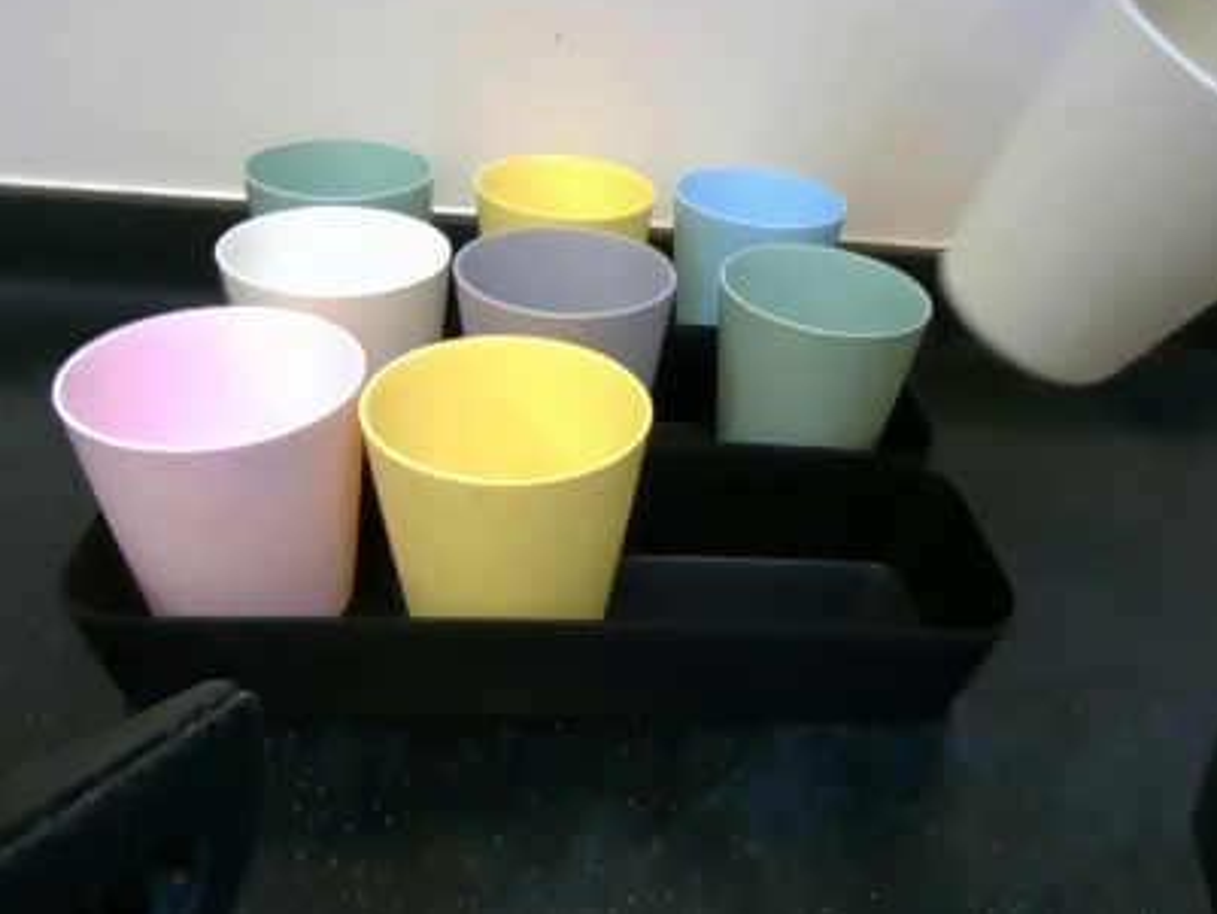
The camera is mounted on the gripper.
If the robot turns its camera a little to the left, does the black tray seen at (x=811, y=590) move toward the middle of the view? no
If the pink cup seen at (x=204, y=399) were moved halfway toward the yellow plastic cup seen at (x=508, y=417), would it then be left of the yellow plastic cup seen at (x=508, y=417) in the camera's view? yes
To keep a tool well away from the pink cup seen at (x=204, y=399), on which side of the yellow plastic cup seen at (x=508, y=417) should it wait, right or left in the image? right
